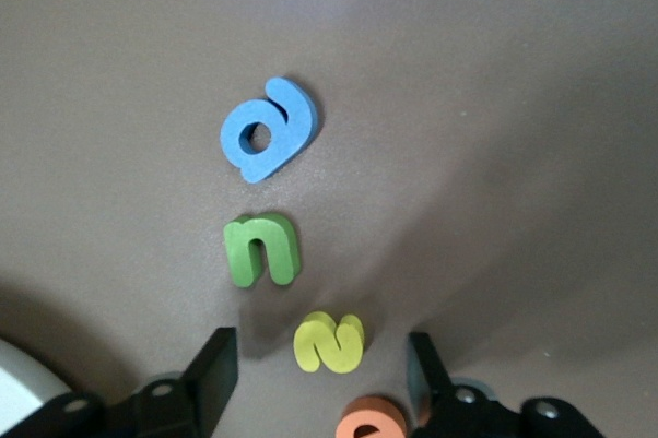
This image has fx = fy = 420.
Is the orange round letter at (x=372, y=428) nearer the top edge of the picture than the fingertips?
No.
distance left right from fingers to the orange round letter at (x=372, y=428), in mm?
Right: 18 millimetres.
